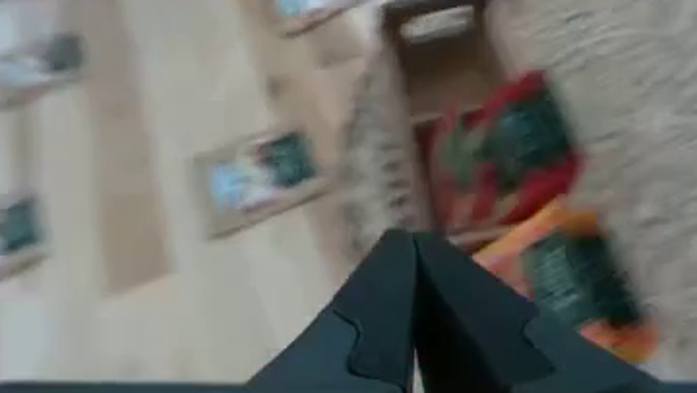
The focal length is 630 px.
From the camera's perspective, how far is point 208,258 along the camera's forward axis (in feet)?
1.263

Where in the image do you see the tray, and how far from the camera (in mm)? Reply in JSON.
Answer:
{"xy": [444, 22], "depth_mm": 388}

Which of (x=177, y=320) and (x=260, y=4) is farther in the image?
(x=260, y=4)

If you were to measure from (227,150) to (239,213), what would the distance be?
5.3 centimetres

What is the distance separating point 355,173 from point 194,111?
0.139 meters

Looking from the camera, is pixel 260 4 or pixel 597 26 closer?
pixel 597 26

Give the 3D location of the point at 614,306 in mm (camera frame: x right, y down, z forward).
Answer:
(102, 42, 246)

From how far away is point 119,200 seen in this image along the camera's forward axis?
42.3 centimetres

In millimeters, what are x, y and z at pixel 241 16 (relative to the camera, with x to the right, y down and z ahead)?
(-87, -147, 502)

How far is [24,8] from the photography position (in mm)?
568

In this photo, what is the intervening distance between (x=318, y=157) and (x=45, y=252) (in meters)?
0.187

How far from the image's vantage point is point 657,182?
1.137 feet

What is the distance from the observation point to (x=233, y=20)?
0.501 meters

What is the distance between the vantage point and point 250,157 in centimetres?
41.7

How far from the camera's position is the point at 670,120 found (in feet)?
1.200

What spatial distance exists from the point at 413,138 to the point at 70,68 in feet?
1.048

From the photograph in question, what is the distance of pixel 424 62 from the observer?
40.2cm

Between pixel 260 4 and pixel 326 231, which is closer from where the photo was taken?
pixel 326 231
